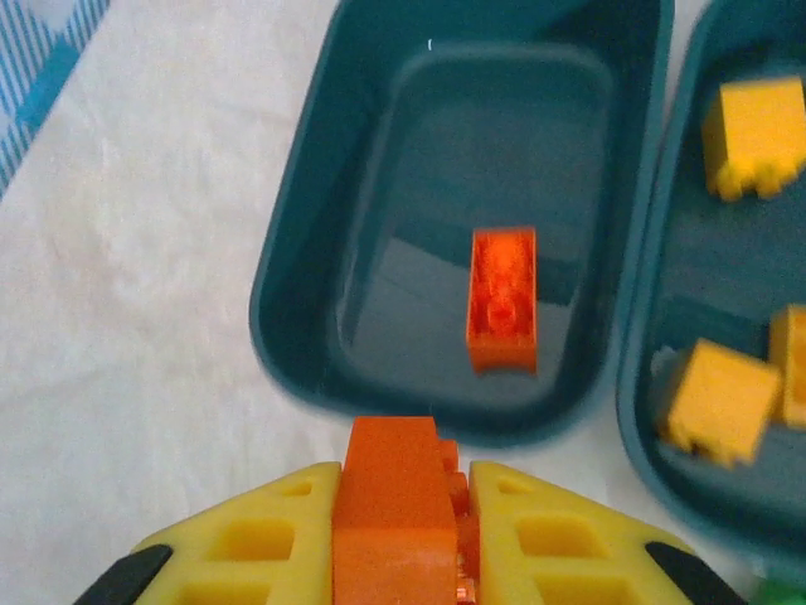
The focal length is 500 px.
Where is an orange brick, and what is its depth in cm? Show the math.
Pixel: (393, 503)
Edge pixels: (333, 511), (454, 511)
Apparent span = 454 - 333 = 121 px
Actual span ≈ 1.7 cm
Distance = focal length · actual span / apparent span = 500 · 1.7 / 121 = 7.0 cm
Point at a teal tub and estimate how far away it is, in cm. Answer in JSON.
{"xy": [294, 271], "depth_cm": 25.5}
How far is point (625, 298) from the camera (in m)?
0.189
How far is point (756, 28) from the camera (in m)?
0.223
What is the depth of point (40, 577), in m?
0.308
